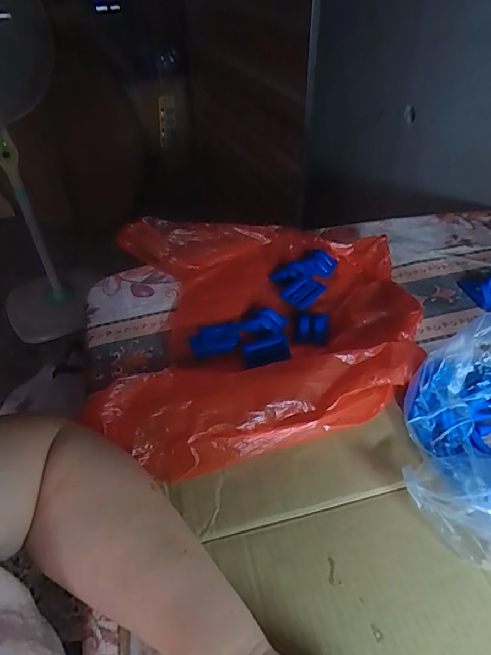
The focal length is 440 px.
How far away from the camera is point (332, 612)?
278 mm

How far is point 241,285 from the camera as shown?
52.9 cm

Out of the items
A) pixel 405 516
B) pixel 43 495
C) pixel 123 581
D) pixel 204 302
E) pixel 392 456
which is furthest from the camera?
pixel 204 302

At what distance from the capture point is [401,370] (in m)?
0.38

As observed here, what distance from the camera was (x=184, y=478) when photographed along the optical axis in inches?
13.63

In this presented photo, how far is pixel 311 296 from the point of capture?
0.50 meters

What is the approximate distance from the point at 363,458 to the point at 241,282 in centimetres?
26.1

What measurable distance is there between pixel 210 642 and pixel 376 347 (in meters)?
0.26

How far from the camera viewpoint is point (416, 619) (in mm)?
273

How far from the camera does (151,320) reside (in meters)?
0.49

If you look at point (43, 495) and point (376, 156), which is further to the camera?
point (376, 156)

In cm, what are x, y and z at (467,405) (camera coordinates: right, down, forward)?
(18.1, 6.4, 35.9)

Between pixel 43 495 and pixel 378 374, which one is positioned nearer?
pixel 43 495

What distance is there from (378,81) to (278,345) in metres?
0.77

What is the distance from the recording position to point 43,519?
0.27m

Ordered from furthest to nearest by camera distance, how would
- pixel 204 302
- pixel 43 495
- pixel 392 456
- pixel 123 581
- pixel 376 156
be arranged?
pixel 376 156
pixel 204 302
pixel 392 456
pixel 43 495
pixel 123 581

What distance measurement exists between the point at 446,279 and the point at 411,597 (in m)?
0.37

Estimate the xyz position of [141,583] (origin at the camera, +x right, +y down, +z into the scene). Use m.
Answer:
(-0.058, 0.143, 0.241)

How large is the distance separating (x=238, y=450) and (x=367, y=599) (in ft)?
0.42

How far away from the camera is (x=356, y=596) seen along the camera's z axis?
284mm

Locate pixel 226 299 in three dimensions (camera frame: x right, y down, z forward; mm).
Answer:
(-23, -33, 512)

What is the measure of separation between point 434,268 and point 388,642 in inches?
16.36

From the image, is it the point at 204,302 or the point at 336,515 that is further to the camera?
the point at 204,302
